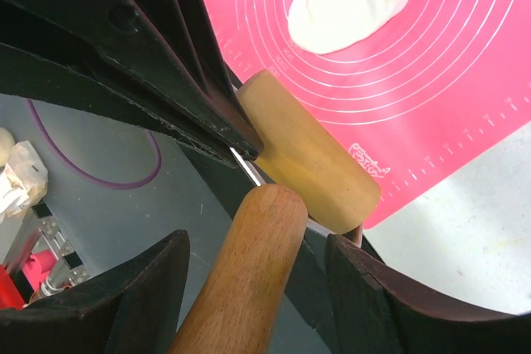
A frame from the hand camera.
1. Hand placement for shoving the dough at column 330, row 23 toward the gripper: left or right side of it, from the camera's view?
right
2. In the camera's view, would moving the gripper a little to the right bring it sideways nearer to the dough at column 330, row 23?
yes
